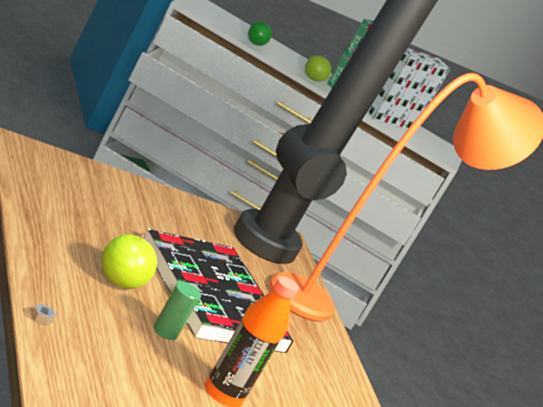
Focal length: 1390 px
Prompt: What is the depth value of the book at (213, 281)?
Response: 6.8 feet

Prompt: Please determine how far apart the book at (213, 281) and the bottle at (251, 345) are.
Response: 0.9 feet

Prompt: Say the depth of the nut at (43, 315).
Response: 5.8 feet

Prompt: What distance is there between the cylinder at (176, 310) and the nut at (43, 315)?
Response: 0.6 feet

Prompt: What's the distance from my viewpoint to the bottle at (251, 345)?
Response: 5.9 feet

Prompt: Say the depth of the spot at (305, 224).
Response: 12.9 feet

Prompt: How far back from the lens is the spot at (217, 329)?
Response: 6.4 feet

